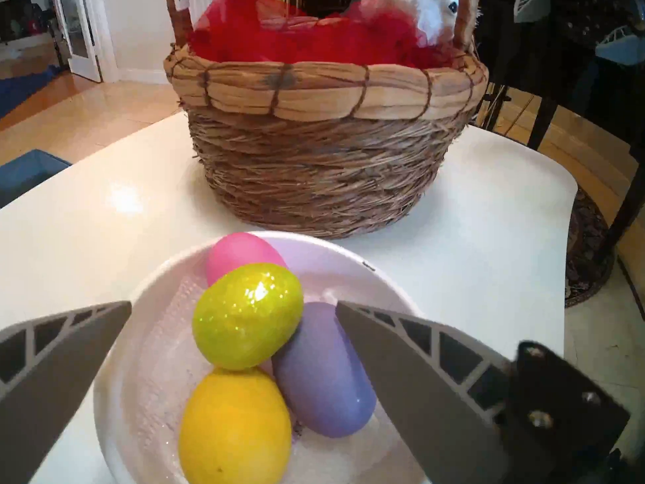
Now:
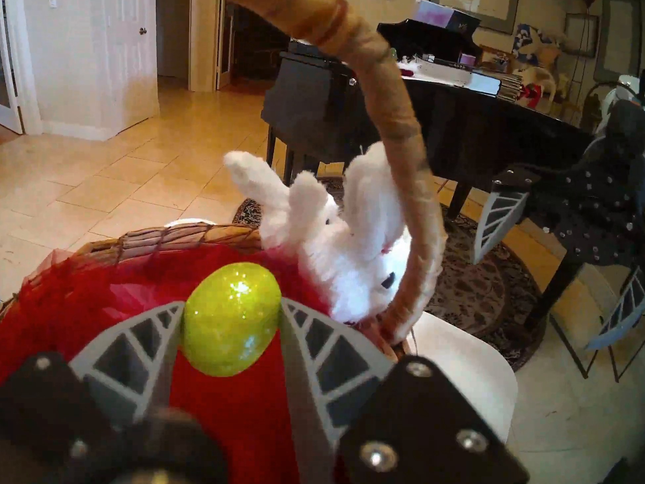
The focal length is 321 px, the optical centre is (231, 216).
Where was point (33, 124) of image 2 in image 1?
[110, 72]
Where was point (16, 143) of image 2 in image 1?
[95, 90]
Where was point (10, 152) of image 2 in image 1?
[90, 98]
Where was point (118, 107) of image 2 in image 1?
hidden
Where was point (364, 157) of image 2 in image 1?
out of view
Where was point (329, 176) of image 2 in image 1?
hidden
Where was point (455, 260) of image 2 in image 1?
hidden
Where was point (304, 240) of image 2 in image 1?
out of view
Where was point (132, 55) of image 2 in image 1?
out of view
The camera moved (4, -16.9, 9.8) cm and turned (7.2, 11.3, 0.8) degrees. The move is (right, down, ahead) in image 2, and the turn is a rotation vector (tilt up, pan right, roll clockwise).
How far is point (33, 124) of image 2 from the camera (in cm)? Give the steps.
Match in image 1: (110, 72)
Lens distortion: too large to triangulate
Estimated depth ≈ 288.6 cm
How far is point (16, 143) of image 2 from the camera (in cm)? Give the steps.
Match in image 1: (95, 90)
Lens distortion: too large to triangulate
Estimated depth ≈ 269.1 cm
